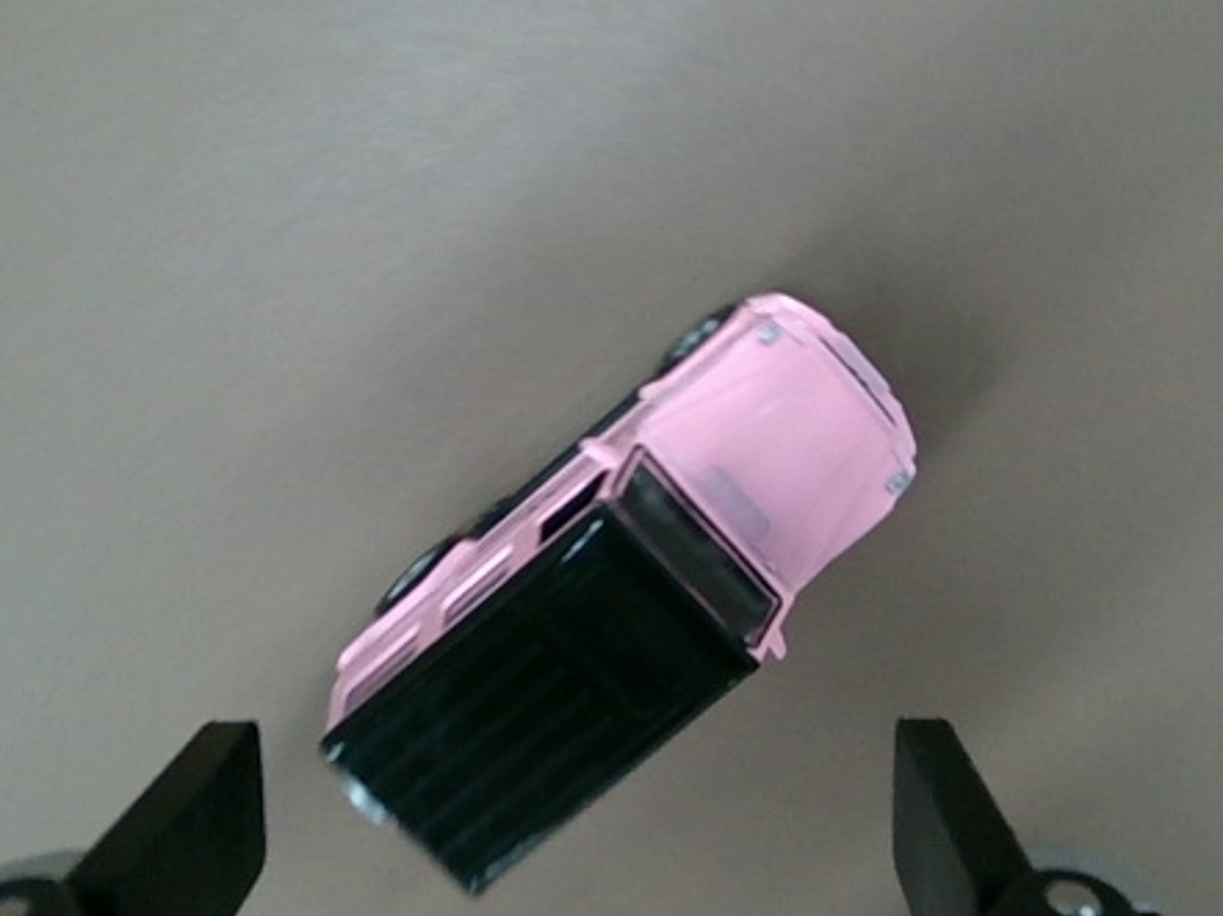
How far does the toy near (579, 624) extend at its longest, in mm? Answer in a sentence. The object referred to as the toy near (579, 624) is roughly 127 mm long.
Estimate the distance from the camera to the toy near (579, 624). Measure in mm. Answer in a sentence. The estimated depth of the toy near (579, 624) from the camera is 187 mm.
